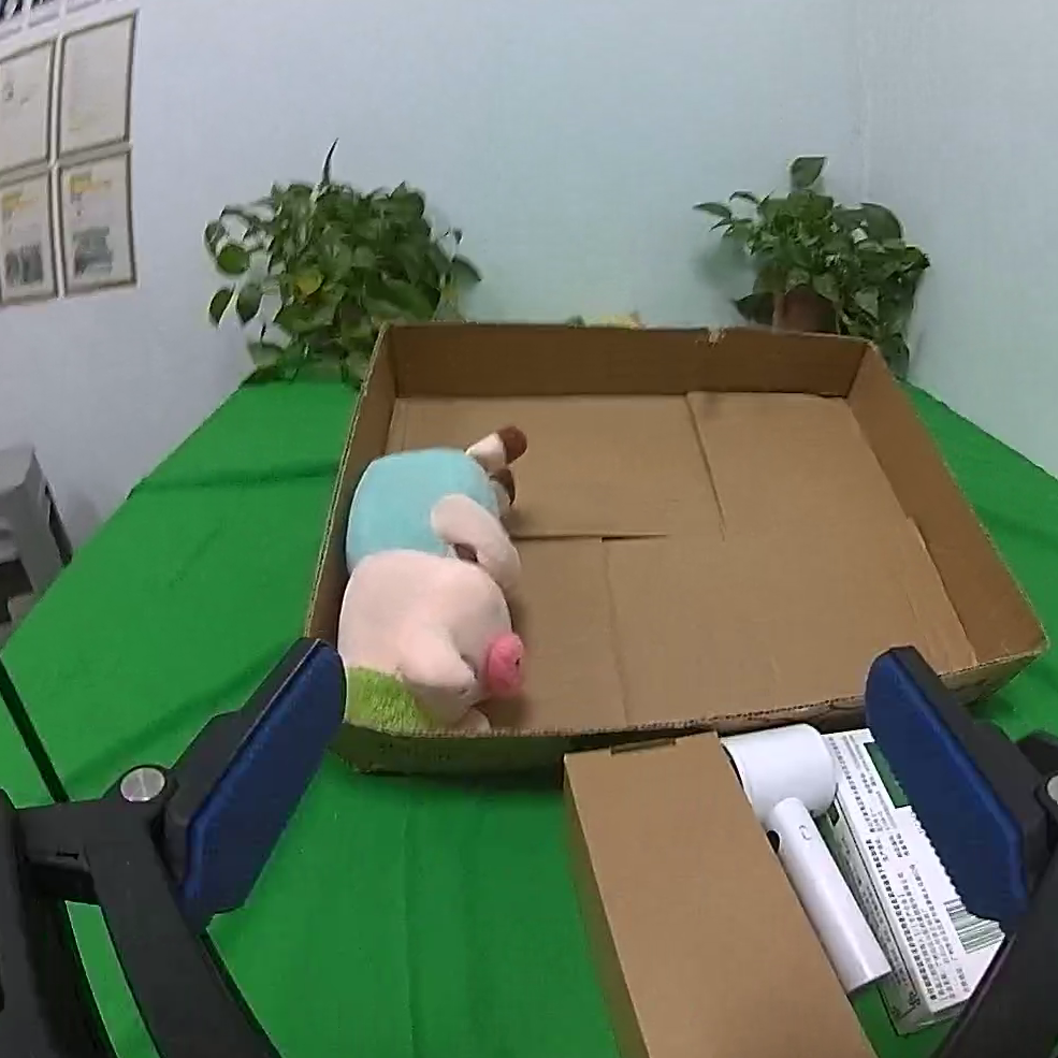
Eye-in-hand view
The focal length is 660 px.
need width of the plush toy 8.9 cm.
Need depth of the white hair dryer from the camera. 27.8 cm.
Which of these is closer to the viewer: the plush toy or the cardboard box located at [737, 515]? The plush toy.
